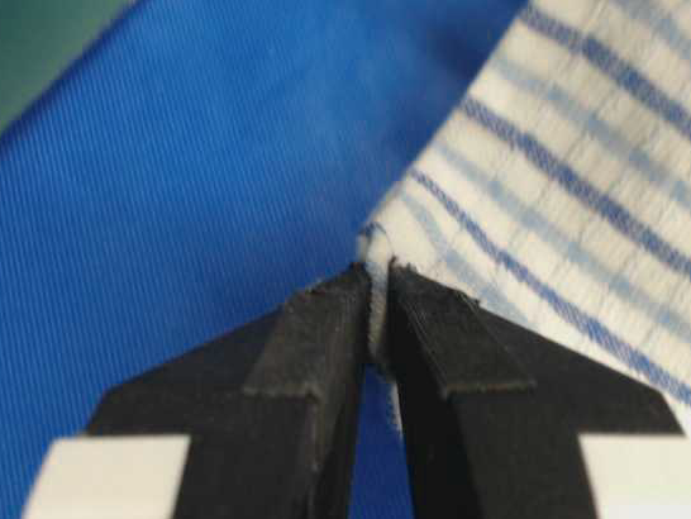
Q: How far from the camera would you say point (148, 32) is?
A: 21.8 centimeters
Q: Taking depth into account, what's the distance between point (516, 166) and point (405, 5)?
A: 5.8 centimeters
Q: Tell me the distance between the camera and point (377, 144).
A: 21.2 centimeters
Q: Camera distance of point (192, 241)?
A: 20.2 centimeters
Q: Please tell me the depth of point (542, 258) as seen from the camera.
A: 19.7 centimeters
Q: Which is nearest the camera out of point (405, 5) and point (117, 376)?
A: point (117, 376)
Q: Could you estimate how far point (516, 166) is from the camera?
A: 20.2 centimeters
Q: Now find how far point (377, 144) is from point (542, 258).
A: 5.2 centimeters
